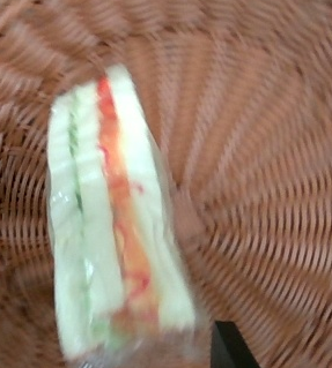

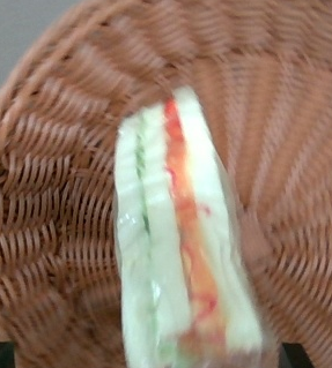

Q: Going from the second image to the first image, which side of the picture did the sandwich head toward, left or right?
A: left
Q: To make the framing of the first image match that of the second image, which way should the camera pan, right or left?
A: left
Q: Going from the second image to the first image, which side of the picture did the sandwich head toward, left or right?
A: left
